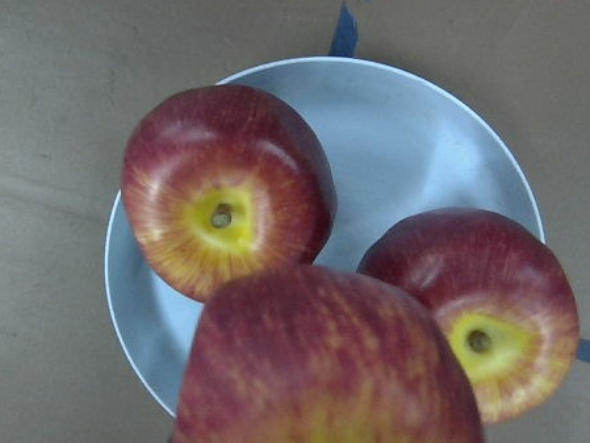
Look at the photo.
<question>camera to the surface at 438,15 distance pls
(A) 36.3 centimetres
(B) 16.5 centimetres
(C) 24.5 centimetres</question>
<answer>(C)</answer>
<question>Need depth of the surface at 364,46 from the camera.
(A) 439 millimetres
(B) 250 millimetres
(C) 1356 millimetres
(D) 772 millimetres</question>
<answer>(B)</answer>
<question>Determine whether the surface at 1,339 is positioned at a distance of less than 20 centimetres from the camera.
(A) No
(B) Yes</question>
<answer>(A)</answer>
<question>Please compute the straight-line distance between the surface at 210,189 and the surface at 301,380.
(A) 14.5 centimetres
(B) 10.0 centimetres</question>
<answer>(B)</answer>
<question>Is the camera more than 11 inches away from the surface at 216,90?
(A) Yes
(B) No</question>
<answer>(B)</answer>
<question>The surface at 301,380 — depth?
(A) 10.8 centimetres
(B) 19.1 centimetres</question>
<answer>(A)</answer>
